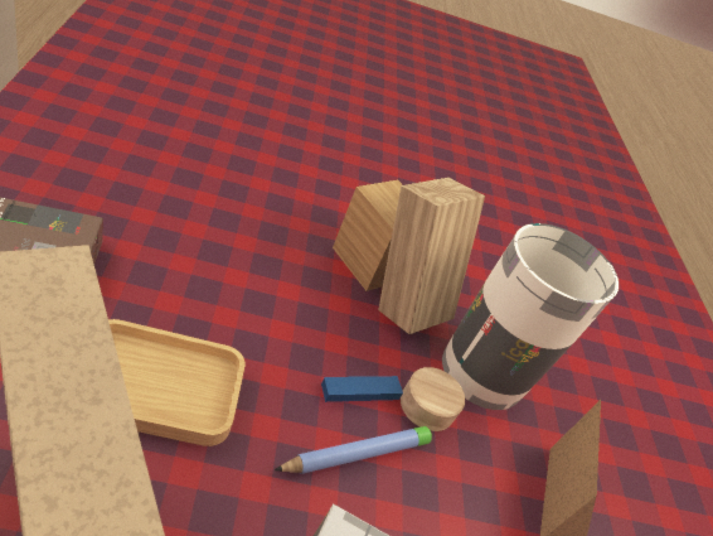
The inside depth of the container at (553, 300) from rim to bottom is 5 in.
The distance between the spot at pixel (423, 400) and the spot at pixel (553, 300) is 5 in.
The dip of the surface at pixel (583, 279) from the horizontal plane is 90 degrees.
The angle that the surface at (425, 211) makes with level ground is 90 degrees.
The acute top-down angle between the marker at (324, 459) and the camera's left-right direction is 24 degrees.
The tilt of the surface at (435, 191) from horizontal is 17 degrees.
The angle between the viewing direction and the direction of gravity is 50 degrees.
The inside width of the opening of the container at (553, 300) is 3 in.
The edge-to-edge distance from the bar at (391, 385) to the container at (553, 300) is 2 in.
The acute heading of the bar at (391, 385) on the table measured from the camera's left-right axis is 15 degrees.
